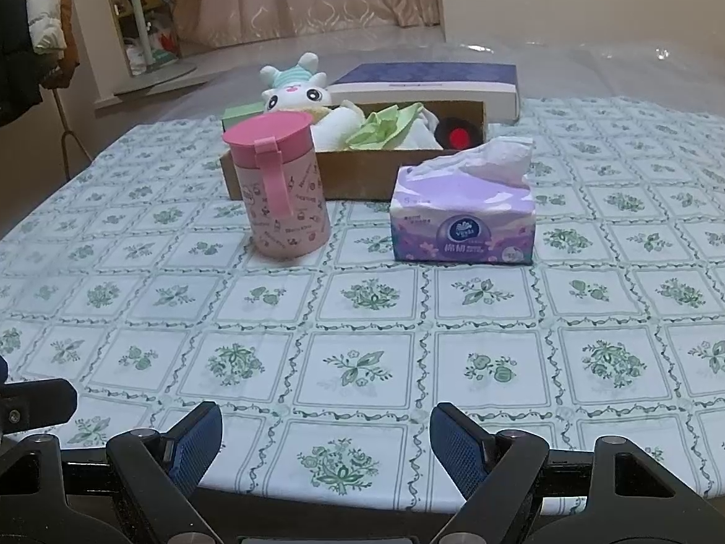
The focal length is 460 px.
Which is it in the photo: is the white cloth at <43, 1> to the left or to the right of the pink hello kitty cup?
A: left
B: right
A

Ignoring left and right, is the white cloth at <43, 1> up or down from the purple tissue pack in the picture?
A: down
B: up
B

Measured against the purple tissue pack, does the white cloth at <43, 1> sit left or right in the frame?
A: right
B: left
B

If the pink hello kitty cup were slid to the white cloth at <43, 1>, which way would it move in the image, down or up?
A: up
B: down
A

Okay, so there's the pink hello kitty cup. Is the white cloth at <43, 1> closer to the camera than that, or farther?
A: farther
B: closer
A

Okay, so there's the white cloth at <43, 1>. Is the purple tissue pack farther from the camera than that, or closer?
A: closer
B: farther
A

Can you confirm whether the purple tissue pack is narrower than 5 centimeters?
A: No
B: Yes
A

